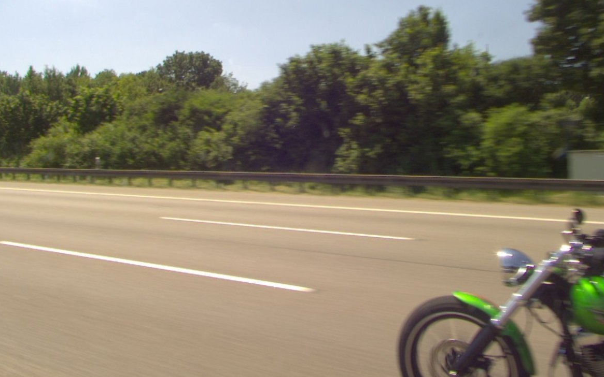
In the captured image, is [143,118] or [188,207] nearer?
[188,207]

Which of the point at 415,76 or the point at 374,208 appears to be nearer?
the point at 374,208

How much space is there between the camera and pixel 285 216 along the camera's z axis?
39.6ft

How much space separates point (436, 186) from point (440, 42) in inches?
427

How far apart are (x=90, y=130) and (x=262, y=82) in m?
15.0

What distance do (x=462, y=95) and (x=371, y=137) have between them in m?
4.18

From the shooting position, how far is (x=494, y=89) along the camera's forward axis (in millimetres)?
21751

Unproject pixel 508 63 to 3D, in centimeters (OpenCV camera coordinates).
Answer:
(900, -526, 2232)

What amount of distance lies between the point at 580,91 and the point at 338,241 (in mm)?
20501

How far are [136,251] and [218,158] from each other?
1975 centimetres

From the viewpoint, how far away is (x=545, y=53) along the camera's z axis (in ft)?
74.6

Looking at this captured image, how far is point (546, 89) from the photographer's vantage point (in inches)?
866

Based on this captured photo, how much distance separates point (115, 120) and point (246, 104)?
13344mm

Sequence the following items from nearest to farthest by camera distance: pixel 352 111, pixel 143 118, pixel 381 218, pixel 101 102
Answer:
pixel 381 218 → pixel 352 111 → pixel 143 118 → pixel 101 102

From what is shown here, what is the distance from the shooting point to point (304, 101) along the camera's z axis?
25.0m

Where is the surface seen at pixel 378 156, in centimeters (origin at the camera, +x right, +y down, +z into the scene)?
(343, -141, 2302)

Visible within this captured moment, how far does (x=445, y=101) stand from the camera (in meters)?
22.0

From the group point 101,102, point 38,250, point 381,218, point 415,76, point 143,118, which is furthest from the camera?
point 101,102

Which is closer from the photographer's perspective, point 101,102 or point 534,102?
point 534,102

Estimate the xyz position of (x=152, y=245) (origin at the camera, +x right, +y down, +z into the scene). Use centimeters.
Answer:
(-243, 88, 826)

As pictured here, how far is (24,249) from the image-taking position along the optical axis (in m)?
7.87

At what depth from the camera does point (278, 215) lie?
12.3 m

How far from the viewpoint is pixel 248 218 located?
38.3ft
